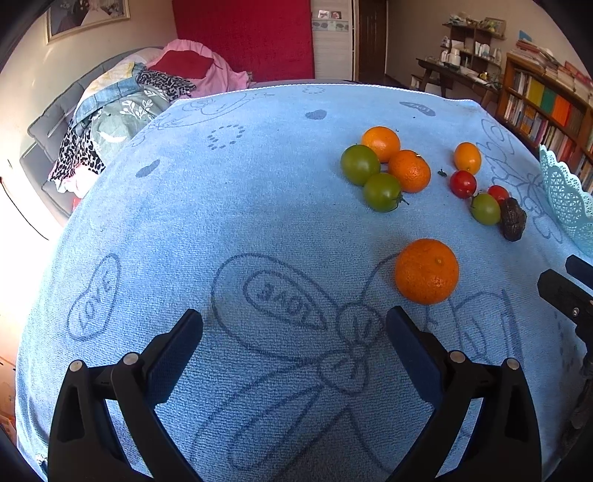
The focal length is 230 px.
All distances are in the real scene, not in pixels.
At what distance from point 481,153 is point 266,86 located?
1946 mm

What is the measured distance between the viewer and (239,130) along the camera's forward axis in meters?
0.260

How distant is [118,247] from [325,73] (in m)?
3.377

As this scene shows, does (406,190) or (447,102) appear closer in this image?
(406,190)

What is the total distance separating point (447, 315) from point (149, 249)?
21.4 centimetres

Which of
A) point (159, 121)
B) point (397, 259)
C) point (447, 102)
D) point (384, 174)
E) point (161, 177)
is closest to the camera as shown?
point (397, 259)

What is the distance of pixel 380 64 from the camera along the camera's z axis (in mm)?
3589

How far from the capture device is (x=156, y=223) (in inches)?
6.61

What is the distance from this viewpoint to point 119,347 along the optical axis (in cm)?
10.3

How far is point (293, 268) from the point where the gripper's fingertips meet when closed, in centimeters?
2.2

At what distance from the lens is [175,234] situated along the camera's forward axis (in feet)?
0.519

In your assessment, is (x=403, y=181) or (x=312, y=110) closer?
(x=403, y=181)

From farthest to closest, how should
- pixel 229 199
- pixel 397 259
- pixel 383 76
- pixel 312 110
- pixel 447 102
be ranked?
1. pixel 383 76
2. pixel 447 102
3. pixel 312 110
4. pixel 229 199
5. pixel 397 259

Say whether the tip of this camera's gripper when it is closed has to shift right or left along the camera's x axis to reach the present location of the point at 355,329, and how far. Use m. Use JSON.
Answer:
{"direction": "right", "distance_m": 0.033}

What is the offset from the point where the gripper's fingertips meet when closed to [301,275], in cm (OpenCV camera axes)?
(0.5, -1.6, 0.6)

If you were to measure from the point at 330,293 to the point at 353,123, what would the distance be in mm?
238

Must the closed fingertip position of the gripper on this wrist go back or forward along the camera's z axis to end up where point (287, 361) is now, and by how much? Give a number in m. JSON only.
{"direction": "back", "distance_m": 0.024}

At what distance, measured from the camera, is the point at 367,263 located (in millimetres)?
140

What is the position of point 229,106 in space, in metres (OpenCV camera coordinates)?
(-0.108, -0.230, 0.321)

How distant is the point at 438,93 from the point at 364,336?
10.046 feet

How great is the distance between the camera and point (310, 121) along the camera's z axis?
10.56 inches

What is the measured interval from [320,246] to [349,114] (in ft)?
0.790

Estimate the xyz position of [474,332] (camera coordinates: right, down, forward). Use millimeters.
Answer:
(115, 56, 103)

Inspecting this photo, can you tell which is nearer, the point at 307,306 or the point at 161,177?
the point at 307,306

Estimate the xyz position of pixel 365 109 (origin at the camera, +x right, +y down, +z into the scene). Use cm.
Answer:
(11.2, -21.1, 29.9)

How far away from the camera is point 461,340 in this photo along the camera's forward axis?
0.102 metres

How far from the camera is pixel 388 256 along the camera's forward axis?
0.142m
